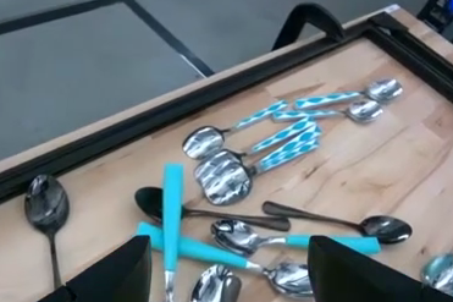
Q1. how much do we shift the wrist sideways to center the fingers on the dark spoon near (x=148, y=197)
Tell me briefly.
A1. 5.6cm left, approximately.

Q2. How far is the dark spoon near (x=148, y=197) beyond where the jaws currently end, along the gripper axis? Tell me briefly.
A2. 26.2cm more.

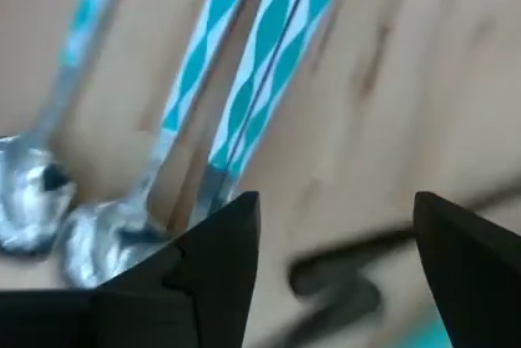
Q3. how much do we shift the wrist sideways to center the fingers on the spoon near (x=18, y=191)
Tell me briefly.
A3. 10.8cm left, approximately.

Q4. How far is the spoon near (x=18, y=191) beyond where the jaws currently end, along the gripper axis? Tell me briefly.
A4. 2.7cm more.

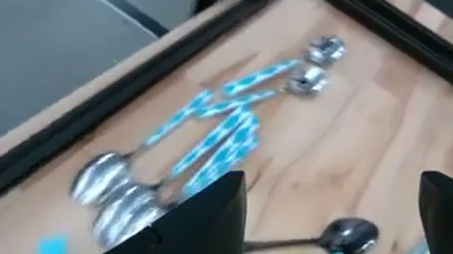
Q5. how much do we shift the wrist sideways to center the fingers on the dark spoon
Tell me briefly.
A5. 4.0cm right, approximately.

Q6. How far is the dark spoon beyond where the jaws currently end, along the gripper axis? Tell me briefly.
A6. 25.0cm more.

